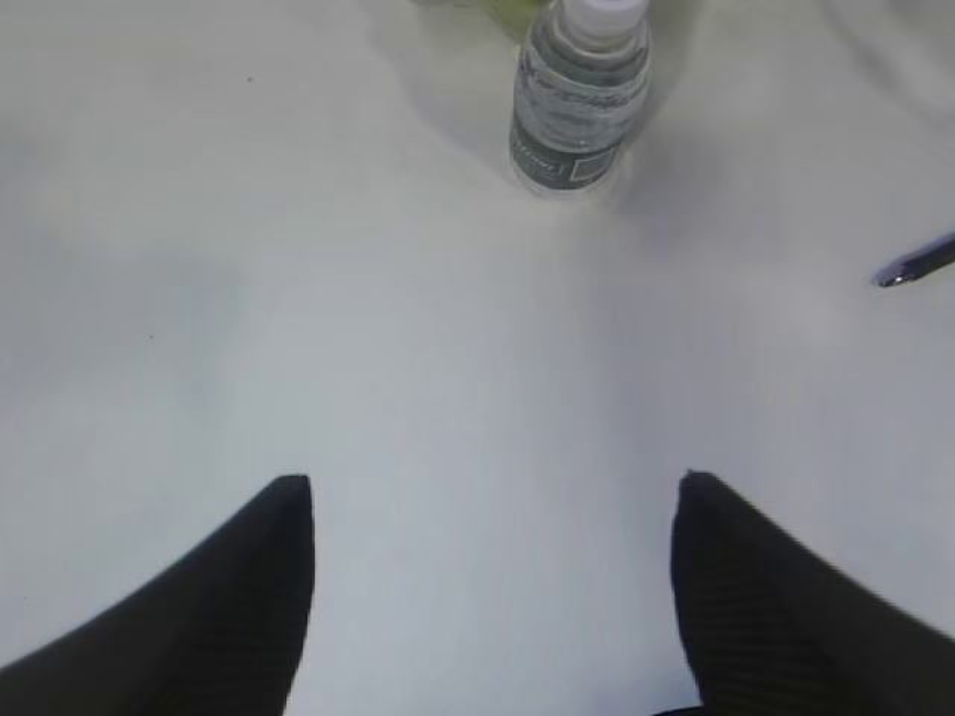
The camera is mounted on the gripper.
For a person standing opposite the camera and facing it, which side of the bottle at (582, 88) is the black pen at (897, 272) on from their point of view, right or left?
left
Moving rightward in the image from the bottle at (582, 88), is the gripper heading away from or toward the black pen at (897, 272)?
toward
